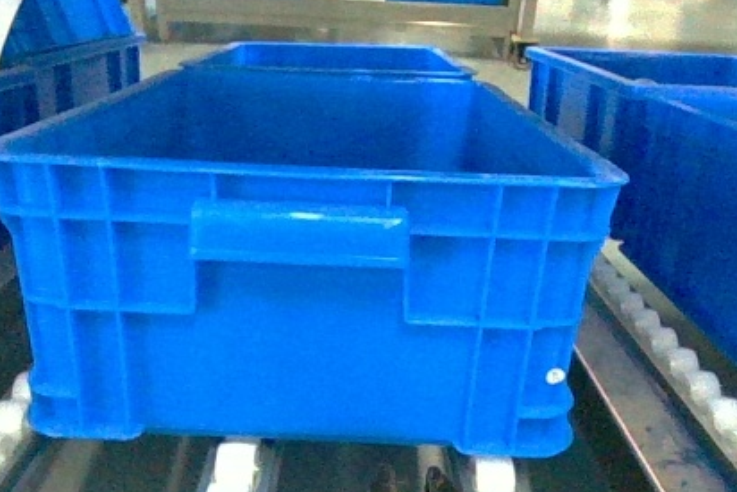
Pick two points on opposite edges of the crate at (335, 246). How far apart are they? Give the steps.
Physical span ≈ 29.1 cm
Edges: (11, 233), (592, 258)
Span in pixels = sqrt((592 - 11)^2 + (258 - 233)^2) = 582 px
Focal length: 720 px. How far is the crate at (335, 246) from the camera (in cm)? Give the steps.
Distance from the camera = focal length * physical span / span in pixels = 720 * 29.1 / 582 = 36.0 cm
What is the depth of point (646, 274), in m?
0.697
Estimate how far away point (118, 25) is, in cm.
103.4
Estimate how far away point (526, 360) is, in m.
0.380
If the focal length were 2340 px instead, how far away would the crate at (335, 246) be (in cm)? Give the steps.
Distance from the camera = focal length * physical span / span in pixels = 2340 * 29.1 / 582 = 117.0 cm
